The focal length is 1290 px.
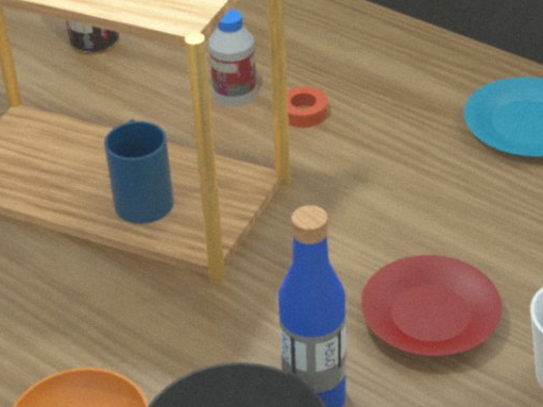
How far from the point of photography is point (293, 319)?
1.136m

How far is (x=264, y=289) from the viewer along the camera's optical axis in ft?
4.443

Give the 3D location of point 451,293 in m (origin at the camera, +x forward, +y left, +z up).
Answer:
(1.333, -0.186, -0.093)

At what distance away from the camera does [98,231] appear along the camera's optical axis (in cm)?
141.6

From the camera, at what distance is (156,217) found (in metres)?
1.421

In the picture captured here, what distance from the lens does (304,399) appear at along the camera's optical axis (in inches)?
46.21

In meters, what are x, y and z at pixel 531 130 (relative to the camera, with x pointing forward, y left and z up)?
(1.532, -0.309, 0.087)

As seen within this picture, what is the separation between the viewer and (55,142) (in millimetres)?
1537

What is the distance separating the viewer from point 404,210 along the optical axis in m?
1.439

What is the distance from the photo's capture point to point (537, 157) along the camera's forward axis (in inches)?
59.03

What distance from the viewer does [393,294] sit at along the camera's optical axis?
133.2cm
